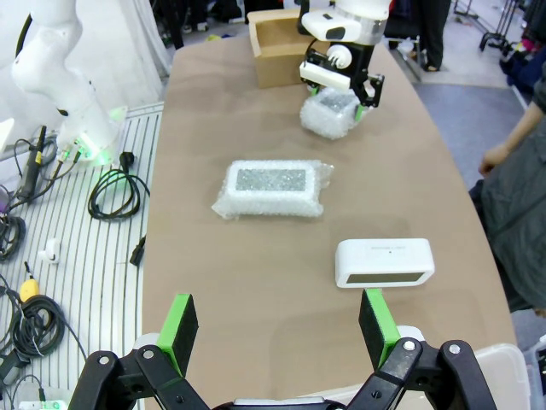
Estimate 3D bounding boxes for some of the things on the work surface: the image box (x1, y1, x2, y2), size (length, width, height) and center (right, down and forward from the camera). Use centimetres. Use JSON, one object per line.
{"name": "white digital clock", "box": [335, 238, 435, 288], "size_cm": [13.5, 5.2, 7.2], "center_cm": [15.3, 8.8, 41.8]}

